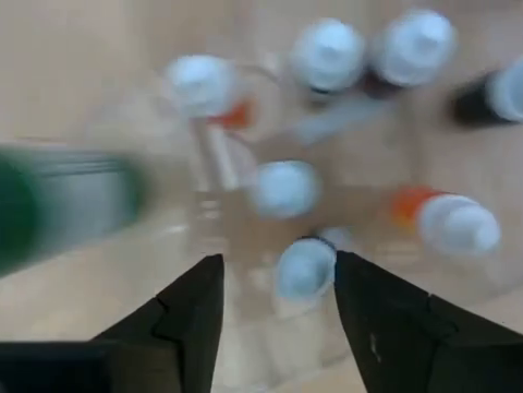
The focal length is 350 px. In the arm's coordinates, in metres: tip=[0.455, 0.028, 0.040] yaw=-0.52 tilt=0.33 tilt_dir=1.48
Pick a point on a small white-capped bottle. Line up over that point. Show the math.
Small white-capped bottle: at (305, 268)
Going straight down, the gripper lands at: (281, 241)
Error right in the picture ≈ 0.009 m
Error up in the picture ≈ -0.004 m
Picture right, in the arm's axes = (cos(yaw), sin(yaw)) = (cos(-0.52), sin(-0.52)) = (0.868, -0.497)
Picture up, in the arm's axes = (-sin(yaw), cos(yaw)) = (0.497, 0.868)
Move = error right × picture right + error up × picture up = 0.009 × (0.868, -0.497) + (-0.004) × (0.497, 0.868) = (0.006, -0.008) m
Goal = tip + move = (0.455, 0.028) + (0.006, -0.008) = (0.461, 0.020) m
Distance to move = √(0.006² + (-0.008)²) = 0.010 m
Lined up before the move (within 0.02 m)? 0.010 < 0.02, so yes
